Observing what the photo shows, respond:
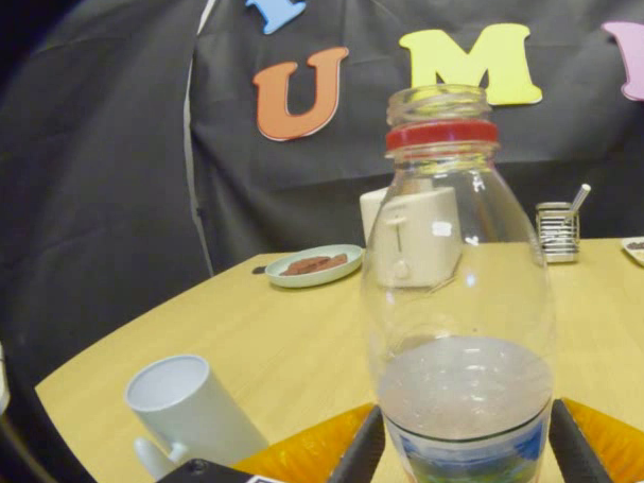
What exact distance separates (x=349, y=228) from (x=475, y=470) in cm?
86.7

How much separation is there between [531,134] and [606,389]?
680 millimetres

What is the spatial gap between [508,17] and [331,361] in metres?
0.977

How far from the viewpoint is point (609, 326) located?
0.873 feet

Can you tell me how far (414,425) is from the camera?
9.7cm

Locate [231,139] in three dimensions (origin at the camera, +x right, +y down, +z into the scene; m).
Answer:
(-0.339, -0.392, 1.138)

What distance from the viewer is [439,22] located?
74.6 cm

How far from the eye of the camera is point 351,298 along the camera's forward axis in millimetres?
528

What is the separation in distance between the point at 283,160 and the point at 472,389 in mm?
1013

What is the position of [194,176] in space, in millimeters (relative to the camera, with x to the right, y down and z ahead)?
(-505, -277, 1246)

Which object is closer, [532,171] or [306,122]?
[532,171]

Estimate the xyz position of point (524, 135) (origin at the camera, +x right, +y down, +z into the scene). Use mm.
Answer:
(433, -296, 666)

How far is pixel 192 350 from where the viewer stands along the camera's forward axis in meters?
0.480

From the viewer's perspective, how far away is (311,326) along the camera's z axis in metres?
0.465

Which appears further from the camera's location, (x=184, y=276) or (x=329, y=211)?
(x=184, y=276)

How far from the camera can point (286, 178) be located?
40.60 inches

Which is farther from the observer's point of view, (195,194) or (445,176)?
(195,194)

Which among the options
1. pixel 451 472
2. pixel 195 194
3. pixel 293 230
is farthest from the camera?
pixel 195 194

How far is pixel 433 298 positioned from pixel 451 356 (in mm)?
20

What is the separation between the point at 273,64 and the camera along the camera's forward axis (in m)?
1.046

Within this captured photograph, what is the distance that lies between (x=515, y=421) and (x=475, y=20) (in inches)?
39.77

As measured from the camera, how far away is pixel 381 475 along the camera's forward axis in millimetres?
187

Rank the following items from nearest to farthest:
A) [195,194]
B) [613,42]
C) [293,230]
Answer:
[613,42] < [293,230] < [195,194]
